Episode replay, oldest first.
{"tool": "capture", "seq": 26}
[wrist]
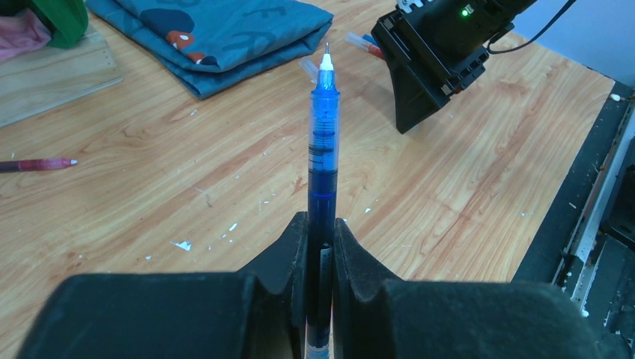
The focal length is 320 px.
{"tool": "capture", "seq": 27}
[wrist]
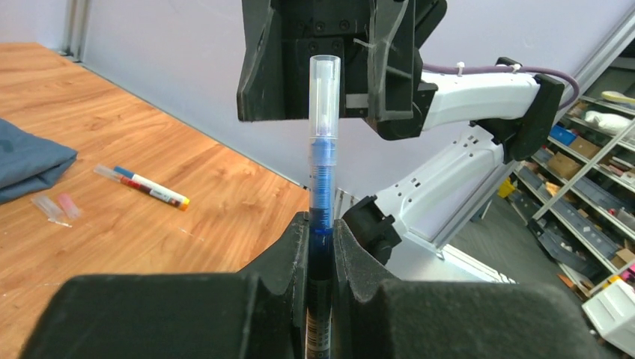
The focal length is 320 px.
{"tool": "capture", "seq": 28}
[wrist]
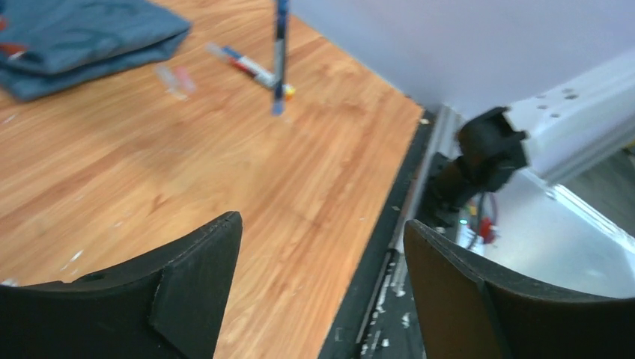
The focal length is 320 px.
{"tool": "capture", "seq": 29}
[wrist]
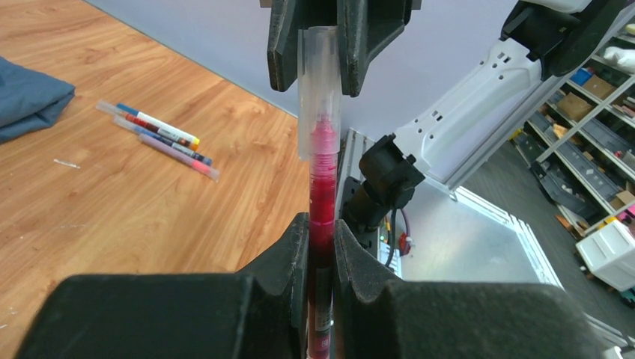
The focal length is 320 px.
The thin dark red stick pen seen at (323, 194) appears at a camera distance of 0.12 meters.
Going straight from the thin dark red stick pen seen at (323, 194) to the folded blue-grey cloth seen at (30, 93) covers 0.41 meters.
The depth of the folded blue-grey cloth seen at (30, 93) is 0.35 meters.
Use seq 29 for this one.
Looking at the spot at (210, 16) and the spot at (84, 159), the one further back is the spot at (210, 16).
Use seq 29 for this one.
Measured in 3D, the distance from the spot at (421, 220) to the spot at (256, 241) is 0.37 meters.
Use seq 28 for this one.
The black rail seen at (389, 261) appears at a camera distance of 0.39 meters.
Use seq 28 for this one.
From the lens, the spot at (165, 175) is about 0.33 meters away.
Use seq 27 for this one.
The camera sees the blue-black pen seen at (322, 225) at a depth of 0.12 meters.
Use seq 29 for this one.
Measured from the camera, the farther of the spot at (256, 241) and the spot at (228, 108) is the spot at (228, 108).
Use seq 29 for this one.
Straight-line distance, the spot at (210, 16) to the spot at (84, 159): 0.46 meters.
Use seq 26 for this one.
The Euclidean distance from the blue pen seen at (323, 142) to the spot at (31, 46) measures 0.36 meters.
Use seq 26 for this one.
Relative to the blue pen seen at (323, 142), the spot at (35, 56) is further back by 0.20 meters.
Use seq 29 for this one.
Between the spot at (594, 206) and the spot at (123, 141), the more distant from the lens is the spot at (594, 206).
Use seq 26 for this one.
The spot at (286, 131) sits 0.36 meters from the camera.
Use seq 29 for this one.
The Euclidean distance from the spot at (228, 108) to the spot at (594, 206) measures 4.61 meters.
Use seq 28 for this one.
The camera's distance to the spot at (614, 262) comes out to 0.65 meters.
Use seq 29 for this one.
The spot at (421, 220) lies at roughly 0.65 meters from the camera.
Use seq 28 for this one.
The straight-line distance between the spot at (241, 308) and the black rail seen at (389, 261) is 0.19 meters.
